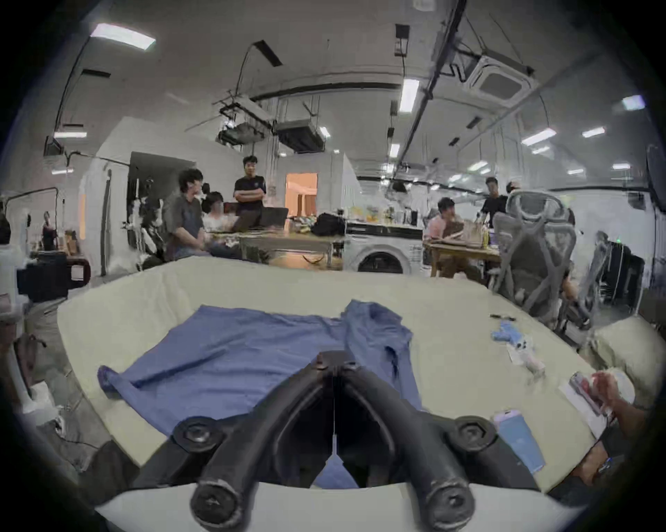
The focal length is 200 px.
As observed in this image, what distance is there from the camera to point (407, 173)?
7166 millimetres

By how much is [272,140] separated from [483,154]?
756.1 cm

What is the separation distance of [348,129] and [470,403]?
861.4cm

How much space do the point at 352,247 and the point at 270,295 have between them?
84.9 centimetres

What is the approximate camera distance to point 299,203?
637.5 cm

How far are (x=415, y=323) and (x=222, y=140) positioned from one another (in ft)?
21.95

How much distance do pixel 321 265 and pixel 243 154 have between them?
5.83 m

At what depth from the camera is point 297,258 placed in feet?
6.52

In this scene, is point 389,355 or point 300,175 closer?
point 389,355

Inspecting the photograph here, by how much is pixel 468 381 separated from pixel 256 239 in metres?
1.43

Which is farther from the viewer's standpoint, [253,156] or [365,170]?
[365,170]

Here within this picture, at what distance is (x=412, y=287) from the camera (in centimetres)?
87.7

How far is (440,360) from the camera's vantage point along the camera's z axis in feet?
1.23

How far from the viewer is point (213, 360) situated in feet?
1.09

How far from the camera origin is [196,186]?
1440 millimetres

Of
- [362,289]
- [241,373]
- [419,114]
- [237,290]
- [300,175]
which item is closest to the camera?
[241,373]

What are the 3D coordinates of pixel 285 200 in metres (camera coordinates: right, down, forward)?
(-1.589, -2.237, 6.326)

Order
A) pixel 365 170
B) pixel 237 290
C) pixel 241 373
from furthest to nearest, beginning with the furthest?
pixel 365 170 → pixel 237 290 → pixel 241 373

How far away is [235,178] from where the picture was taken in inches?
205.44

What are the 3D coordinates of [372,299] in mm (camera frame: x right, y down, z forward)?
(150, 126, 739)

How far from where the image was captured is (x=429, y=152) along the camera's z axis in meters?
6.74

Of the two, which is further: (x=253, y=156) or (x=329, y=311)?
(x=253, y=156)

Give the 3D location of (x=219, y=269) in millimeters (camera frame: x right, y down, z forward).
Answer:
(-648, 17, 1009)
